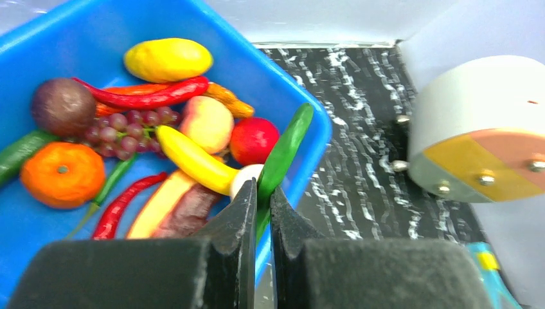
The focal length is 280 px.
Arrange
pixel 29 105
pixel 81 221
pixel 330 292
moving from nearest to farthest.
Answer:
pixel 330 292, pixel 29 105, pixel 81 221

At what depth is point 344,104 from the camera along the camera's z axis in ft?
1.931

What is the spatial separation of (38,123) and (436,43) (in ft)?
2.839

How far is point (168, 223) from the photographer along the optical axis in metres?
0.333

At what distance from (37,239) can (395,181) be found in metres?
0.592

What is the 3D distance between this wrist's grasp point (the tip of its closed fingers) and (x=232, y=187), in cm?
19.5

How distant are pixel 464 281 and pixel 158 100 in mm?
362

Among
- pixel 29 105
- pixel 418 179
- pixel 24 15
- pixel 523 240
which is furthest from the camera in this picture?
pixel 523 240

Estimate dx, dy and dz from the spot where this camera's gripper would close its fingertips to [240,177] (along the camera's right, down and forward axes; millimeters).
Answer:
(-31, 6, 192)

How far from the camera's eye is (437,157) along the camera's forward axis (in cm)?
49.3

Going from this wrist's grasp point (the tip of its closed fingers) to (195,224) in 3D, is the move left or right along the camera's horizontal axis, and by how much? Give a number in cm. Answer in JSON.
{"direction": "left", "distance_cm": 8.5}

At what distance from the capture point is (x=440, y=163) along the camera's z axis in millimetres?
501

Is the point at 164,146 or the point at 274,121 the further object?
the point at 274,121

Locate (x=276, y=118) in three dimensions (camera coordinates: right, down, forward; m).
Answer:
(0.012, -0.056, 0.405)

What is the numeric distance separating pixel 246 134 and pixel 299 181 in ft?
0.342

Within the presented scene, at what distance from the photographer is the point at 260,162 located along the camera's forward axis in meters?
0.383

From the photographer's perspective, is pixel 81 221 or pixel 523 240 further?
pixel 523 240

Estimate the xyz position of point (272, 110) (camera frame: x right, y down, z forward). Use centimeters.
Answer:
(0.8, -6.7, 39.9)

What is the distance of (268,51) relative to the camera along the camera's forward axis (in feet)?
1.775

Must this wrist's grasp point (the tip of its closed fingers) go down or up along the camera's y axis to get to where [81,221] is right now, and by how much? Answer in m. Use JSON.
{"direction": "down", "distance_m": 0.053}

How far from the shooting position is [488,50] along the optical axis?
642mm

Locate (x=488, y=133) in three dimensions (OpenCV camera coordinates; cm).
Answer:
(33.7, -3.6, 41.7)

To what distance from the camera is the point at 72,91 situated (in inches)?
10.68

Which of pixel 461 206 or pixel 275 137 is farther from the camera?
pixel 461 206

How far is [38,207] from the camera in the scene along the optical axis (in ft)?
0.980

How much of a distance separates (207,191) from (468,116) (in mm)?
430

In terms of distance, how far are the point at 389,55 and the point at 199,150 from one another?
2.044 feet
